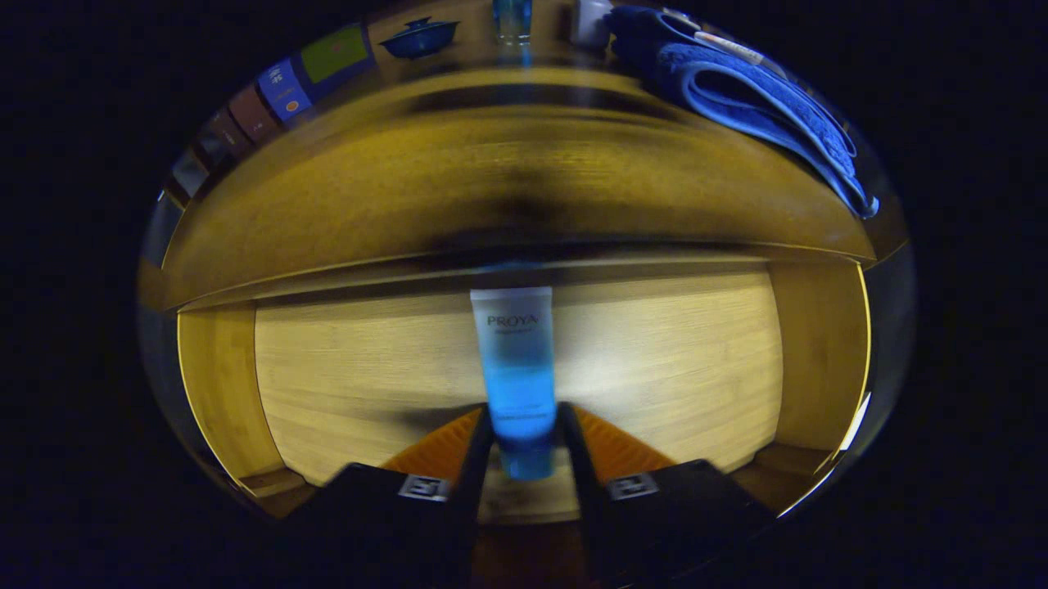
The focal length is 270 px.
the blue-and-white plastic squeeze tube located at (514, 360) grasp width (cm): 3.3
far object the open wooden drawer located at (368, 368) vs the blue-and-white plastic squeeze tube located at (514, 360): open wooden drawer
